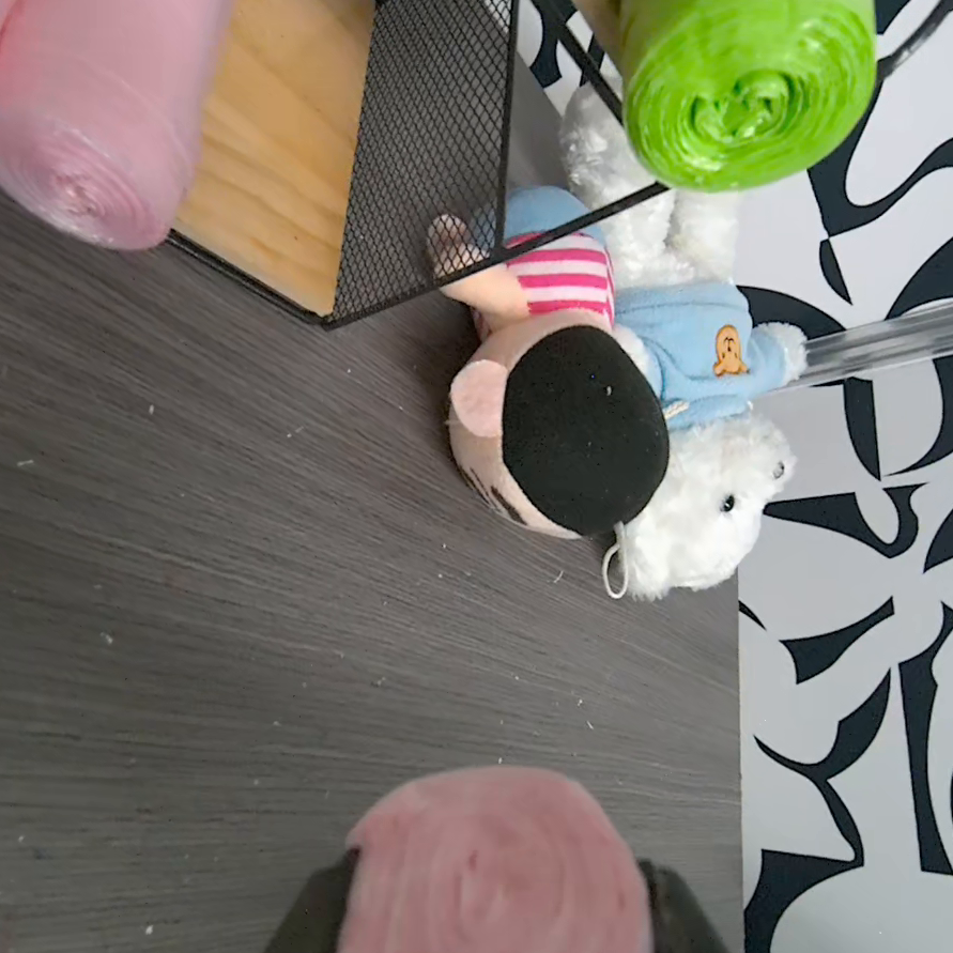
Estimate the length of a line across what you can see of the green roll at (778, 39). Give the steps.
Real size ≈ 4.7 cm
Edges: (622, 43), (874, 37)
Size in the image = √((874 - 622)² + (43 - 37)²) = 252 px
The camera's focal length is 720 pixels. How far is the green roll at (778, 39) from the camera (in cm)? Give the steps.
Distance = focal length × real size / size in the image = 720 × 4.7 / 252 = 13.4 cm
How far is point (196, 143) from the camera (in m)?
0.206
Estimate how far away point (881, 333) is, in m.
0.705
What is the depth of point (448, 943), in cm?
7.3
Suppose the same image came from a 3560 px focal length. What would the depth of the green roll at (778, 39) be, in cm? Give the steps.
Distance = focal length × real size / size in the image = 3560 × 4.7 / 252 = 66.4 cm
